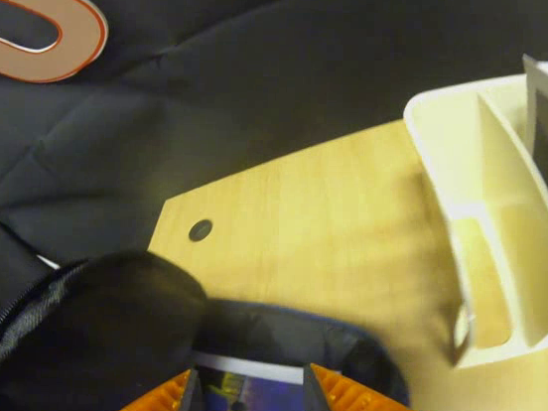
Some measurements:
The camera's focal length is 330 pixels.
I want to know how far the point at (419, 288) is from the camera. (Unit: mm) 329 mm
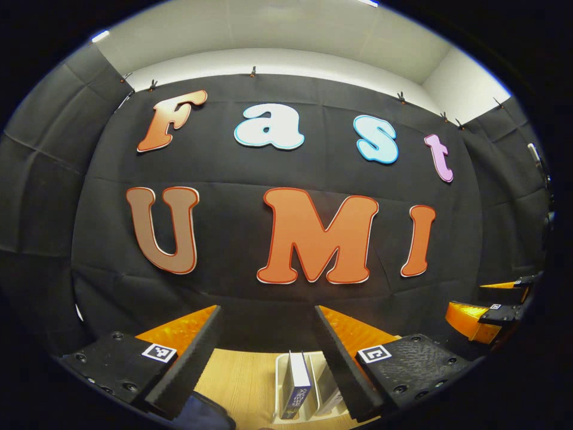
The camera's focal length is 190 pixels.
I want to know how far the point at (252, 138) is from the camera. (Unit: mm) 622 mm
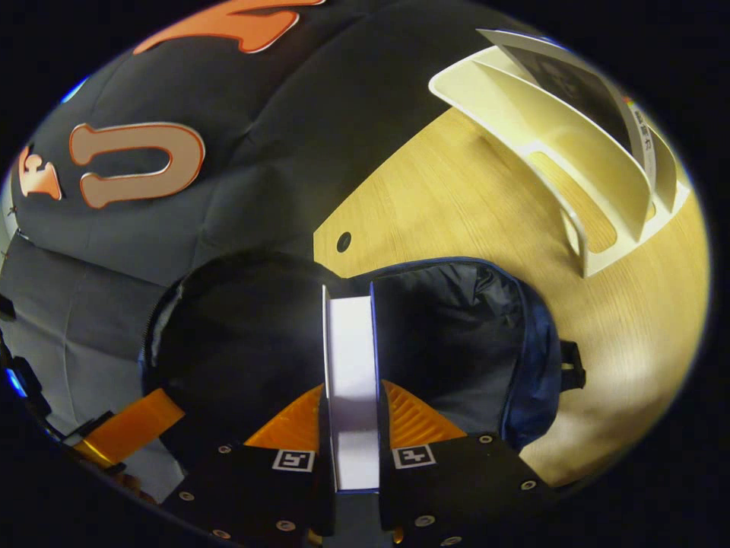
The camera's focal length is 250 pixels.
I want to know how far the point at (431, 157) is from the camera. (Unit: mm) 417 mm
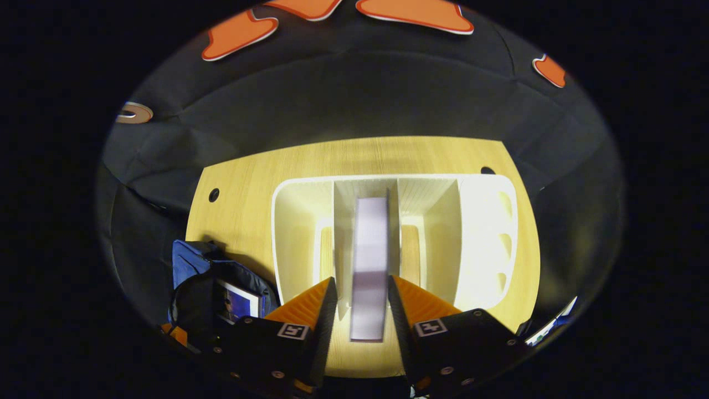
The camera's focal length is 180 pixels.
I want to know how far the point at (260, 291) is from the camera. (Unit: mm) 302 mm
